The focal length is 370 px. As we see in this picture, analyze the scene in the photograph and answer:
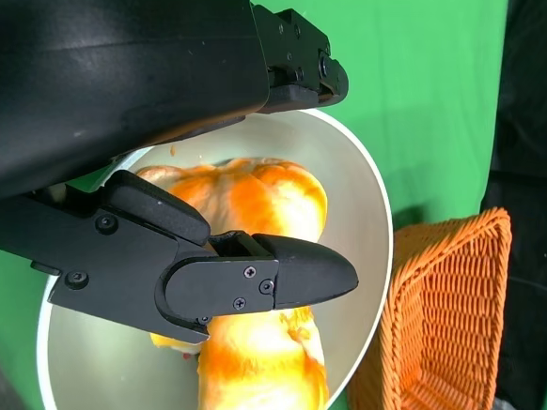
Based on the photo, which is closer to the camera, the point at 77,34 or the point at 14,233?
the point at 77,34

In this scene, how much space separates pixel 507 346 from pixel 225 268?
3.284 feet

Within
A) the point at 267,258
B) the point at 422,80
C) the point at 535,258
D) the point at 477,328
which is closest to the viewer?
the point at 267,258

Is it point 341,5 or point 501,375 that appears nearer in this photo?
point 341,5

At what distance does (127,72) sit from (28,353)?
22.0 cm

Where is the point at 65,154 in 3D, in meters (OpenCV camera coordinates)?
(-0.038, -0.009, 0.067)

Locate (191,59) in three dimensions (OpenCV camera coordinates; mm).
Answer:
(-17, -31, 78)

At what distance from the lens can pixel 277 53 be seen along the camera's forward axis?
125 millimetres

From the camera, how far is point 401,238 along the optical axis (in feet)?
1.181

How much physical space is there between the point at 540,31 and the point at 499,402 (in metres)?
0.869

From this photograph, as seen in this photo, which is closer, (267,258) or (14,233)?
(14,233)

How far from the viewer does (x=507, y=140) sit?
0.738 m

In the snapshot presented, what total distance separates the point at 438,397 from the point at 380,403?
7.95 inches

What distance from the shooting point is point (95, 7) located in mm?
64

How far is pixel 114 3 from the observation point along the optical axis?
0.067 metres

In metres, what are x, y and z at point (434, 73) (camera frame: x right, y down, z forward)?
(0.167, -0.136, 0.378)

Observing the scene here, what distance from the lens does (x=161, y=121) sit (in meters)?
0.076

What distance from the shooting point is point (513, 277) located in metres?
0.805

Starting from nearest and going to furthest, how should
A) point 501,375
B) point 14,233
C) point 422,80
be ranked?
point 14,233 → point 422,80 → point 501,375

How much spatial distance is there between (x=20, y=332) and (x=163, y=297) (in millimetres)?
161

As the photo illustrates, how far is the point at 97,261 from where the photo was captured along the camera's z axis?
0.096 meters

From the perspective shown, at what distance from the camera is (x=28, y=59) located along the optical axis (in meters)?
0.061

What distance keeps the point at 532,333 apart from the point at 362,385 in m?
0.687
